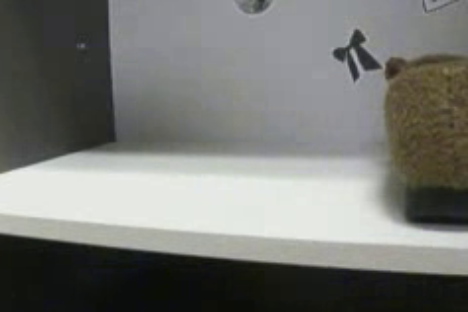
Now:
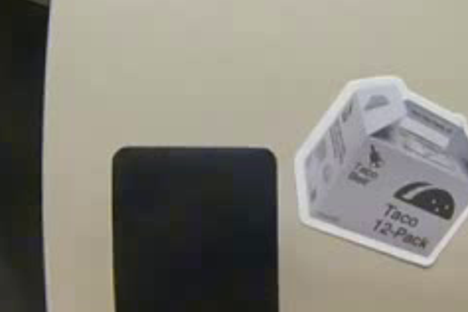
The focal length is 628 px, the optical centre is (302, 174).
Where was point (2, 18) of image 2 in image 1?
out of view
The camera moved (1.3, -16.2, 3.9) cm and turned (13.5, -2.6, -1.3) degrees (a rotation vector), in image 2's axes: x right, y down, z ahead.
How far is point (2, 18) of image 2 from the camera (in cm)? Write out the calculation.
Same point in image 1: out of view, so can't triangulate
Depth ≈ 46.1 cm
